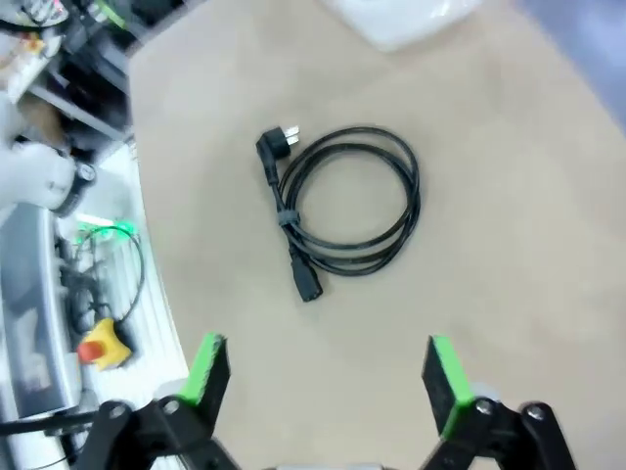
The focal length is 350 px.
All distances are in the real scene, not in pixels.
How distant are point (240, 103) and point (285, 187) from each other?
6.06 inches

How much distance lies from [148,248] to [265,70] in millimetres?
409

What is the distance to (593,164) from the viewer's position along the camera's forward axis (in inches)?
11.59

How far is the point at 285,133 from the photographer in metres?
0.417

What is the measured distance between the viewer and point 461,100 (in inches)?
14.03

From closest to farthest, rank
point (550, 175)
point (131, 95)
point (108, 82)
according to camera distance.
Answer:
point (550, 175) < point (131, 95) < point (108, 82)

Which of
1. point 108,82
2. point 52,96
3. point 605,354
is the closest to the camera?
point 605,354

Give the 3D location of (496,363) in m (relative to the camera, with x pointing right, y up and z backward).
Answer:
(0.173, -0.114, -0.294)

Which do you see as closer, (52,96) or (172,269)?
(172,269)

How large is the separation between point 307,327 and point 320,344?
0.022 meters

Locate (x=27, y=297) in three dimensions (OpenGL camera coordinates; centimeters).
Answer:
(-73.6, -13.5, -68.2)

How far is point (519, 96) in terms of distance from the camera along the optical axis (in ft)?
1.098

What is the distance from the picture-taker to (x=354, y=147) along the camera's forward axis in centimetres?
37.8

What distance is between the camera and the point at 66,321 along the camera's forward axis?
654mm

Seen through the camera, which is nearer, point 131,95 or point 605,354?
point 605,354

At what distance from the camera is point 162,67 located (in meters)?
0.532

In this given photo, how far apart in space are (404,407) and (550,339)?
0.159m

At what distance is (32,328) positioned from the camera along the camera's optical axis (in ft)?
2.140

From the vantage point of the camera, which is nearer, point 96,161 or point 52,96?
point 52,96

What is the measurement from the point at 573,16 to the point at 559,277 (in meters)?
0.383

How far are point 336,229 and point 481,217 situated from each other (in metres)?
0.151

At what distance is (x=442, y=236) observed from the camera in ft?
1.103

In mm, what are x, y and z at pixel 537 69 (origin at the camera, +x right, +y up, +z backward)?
(270, 214, -332)
